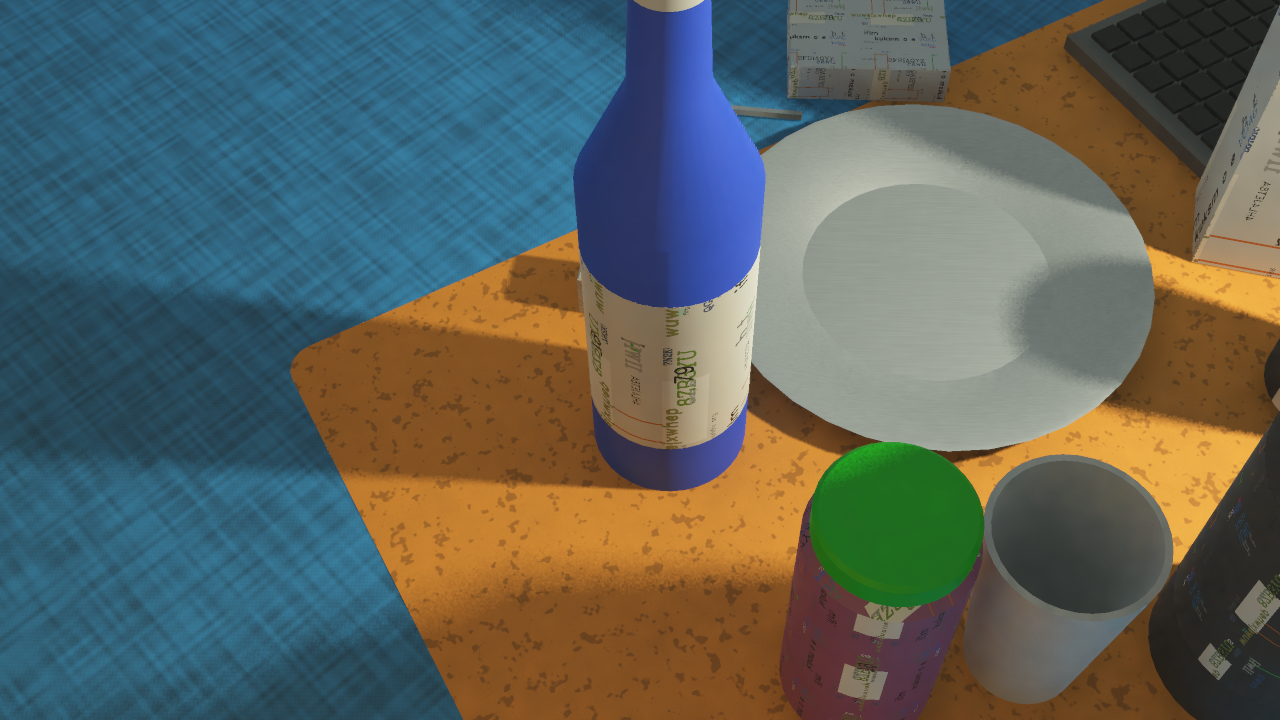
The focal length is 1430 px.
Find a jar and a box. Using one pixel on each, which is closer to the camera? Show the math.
Jar: pixel (879, 583), depth: about 50.1 cm
Box: pixel (867, 50), depth: about 82.9 cm
Depths: 50.1 < 82.9
Closer to the camera: jar
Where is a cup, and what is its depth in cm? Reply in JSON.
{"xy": [1067, 562], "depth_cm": 62.2}
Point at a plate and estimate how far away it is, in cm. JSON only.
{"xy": [944, 279], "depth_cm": 76.2}
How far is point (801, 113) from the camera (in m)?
0.83
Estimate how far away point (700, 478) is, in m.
0.69
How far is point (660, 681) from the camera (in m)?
0.64
